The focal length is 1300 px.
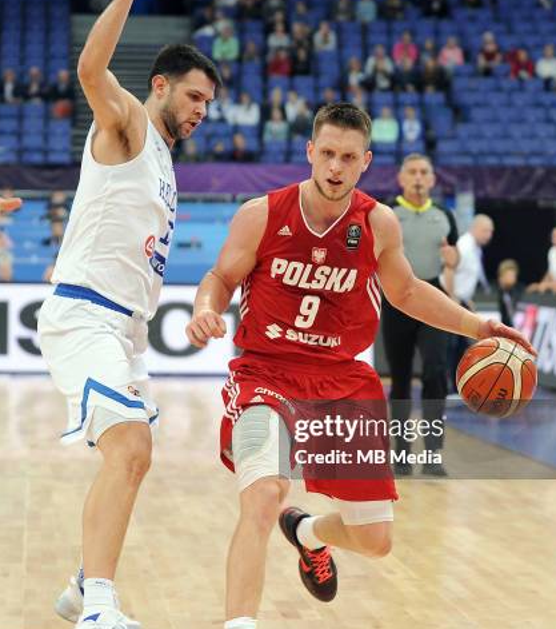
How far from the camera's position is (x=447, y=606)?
507 cm

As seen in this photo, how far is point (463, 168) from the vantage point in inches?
730

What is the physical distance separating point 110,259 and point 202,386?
9.32m

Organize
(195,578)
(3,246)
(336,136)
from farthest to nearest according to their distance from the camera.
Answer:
(3,246)
(195,578)
(336,136)

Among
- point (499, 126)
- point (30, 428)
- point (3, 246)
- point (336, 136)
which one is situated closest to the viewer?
point (336, 136)

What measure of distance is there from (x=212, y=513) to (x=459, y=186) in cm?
1220

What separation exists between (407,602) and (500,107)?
681 inches

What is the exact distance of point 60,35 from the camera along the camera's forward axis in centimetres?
2353

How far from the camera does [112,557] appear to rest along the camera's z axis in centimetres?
417

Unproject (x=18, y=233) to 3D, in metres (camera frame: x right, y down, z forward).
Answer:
(-3.68, -1.15, 18.38)

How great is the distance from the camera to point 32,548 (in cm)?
606

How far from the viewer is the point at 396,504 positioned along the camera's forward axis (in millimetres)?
7415

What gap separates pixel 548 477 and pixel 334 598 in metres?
3.87

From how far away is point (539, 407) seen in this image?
12.0m

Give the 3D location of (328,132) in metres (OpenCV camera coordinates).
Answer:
(0.17, -0.62, 4.42)

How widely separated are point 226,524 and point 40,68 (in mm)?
17241

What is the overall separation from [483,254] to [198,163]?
5224mm

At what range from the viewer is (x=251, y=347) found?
15.1ft

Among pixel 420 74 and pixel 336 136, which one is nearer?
pixel 336 136

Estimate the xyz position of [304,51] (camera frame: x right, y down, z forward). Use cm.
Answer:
(46, -452, 2240)

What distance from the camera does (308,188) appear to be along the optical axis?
184 inches

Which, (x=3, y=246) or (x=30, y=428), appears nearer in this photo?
(x=30, y=428)

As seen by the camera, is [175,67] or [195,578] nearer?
[175,67]
